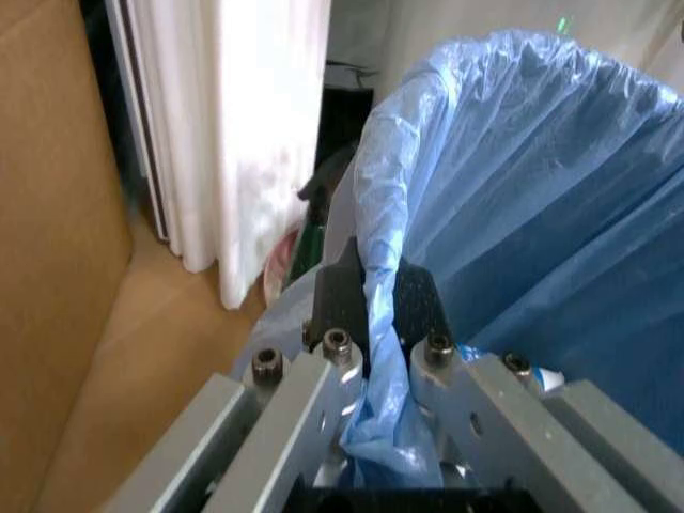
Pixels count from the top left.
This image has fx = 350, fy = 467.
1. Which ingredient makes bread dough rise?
Yeast
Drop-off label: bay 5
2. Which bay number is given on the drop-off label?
The label gives bay 5.
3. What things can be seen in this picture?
There is a blue plastic bag, a metal gripper with dark tips, some white hanging material and a brown surface on the left.
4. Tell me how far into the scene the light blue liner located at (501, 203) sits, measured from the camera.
20 cm.
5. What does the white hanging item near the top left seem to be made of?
It seems to be made of soft fabric or thin plastic sheeting.
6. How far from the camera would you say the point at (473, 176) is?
18 cm.
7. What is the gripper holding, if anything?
It is holding a gathered part of a thin blue plastic bag.
